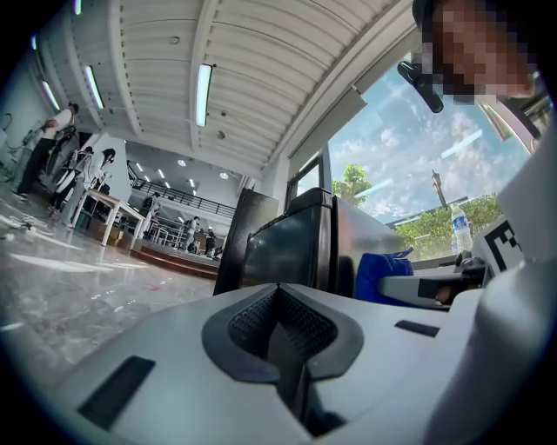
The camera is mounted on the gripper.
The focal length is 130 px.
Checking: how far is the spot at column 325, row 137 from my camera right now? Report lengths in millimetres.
Estimated at 1585 mm.
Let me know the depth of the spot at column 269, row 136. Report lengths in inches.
Maybe 104.2 in.
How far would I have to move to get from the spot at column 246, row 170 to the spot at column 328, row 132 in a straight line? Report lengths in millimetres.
~2550 mm
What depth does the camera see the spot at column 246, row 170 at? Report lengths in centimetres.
Estimated at 355.5 cm.
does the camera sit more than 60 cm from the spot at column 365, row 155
yes
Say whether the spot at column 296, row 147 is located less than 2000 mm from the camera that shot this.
no
